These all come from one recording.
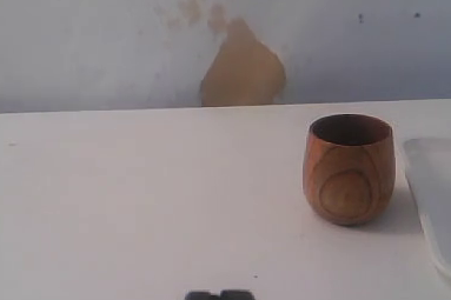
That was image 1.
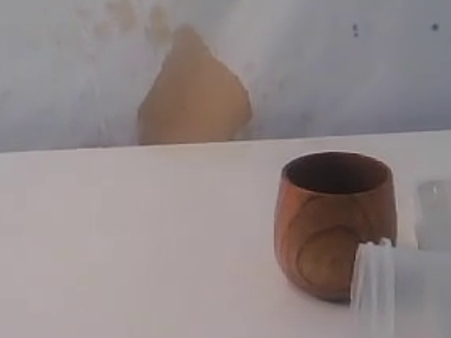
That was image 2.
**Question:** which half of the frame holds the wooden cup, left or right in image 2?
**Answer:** right

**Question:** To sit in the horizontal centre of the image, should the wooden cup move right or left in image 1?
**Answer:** left

